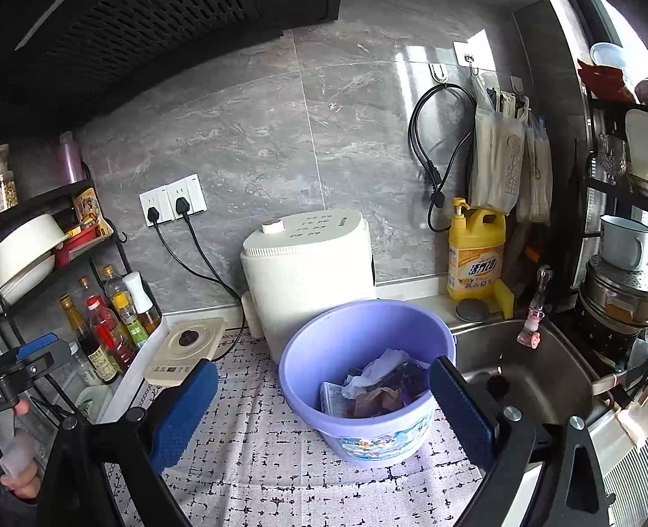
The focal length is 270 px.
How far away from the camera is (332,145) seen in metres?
0.512

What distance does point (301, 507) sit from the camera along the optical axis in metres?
0.234

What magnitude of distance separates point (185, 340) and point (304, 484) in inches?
17.60

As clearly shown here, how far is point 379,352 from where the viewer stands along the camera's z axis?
37.2 centimetres

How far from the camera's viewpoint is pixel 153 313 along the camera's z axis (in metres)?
0.607

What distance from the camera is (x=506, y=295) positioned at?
490 millimetres

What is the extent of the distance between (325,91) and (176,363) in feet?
2.168

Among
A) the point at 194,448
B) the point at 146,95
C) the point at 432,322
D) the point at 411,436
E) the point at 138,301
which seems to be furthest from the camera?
the point at 138,301

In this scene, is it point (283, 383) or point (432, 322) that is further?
point (432, 322)

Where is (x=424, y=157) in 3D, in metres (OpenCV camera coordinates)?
(0.211, -0.227, 0.509)

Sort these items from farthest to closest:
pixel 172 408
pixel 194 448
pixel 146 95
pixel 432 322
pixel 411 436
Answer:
pixel 146 95
pixel 194 448
pixel 432 322
pixel 411 436
pixel 172 408

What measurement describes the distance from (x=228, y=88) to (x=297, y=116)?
16.7cm

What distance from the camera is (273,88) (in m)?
0.458

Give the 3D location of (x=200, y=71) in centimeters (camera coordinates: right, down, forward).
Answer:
(-26.5, -42.7, 42.6)

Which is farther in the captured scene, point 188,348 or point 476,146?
point 188,348

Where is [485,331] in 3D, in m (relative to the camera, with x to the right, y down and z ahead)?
(0.354, 0.143, 0.496)

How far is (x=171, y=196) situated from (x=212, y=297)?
0.913ft

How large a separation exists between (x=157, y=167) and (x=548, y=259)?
936mm

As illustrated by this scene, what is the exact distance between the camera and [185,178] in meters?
0.518

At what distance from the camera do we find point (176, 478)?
0.267 m

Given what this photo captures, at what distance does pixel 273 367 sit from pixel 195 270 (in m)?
0.318

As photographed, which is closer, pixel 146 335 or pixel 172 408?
pixel 172 408

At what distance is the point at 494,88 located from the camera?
41.0cm
